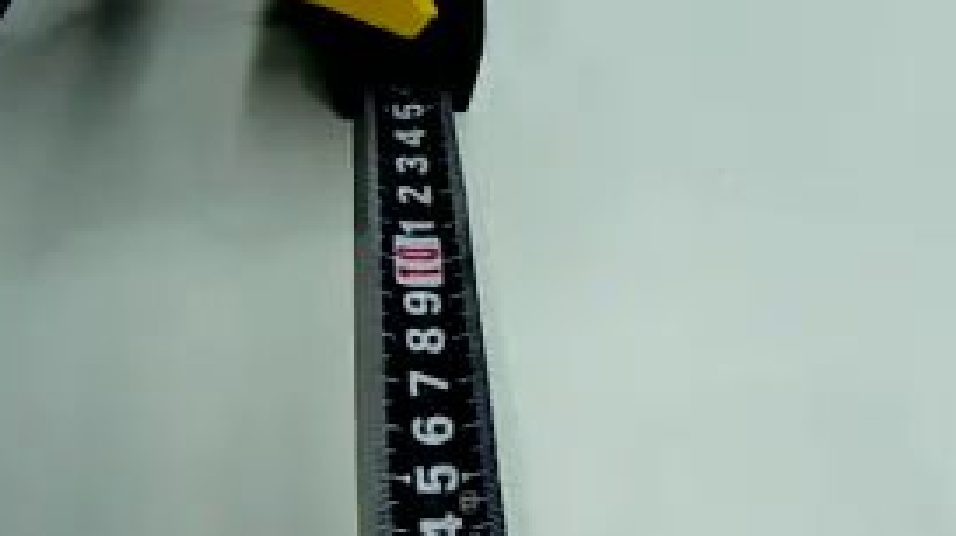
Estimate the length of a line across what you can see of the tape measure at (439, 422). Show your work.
Real span ~ 2.4 cm
Edges: (365, 430), (490, 417)
Span in pixels = sqrt((490 - 365)**2 + (430 - 417)**2) = 126 px
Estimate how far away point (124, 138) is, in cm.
19.7
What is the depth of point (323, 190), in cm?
18.3
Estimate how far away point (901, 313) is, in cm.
16.2
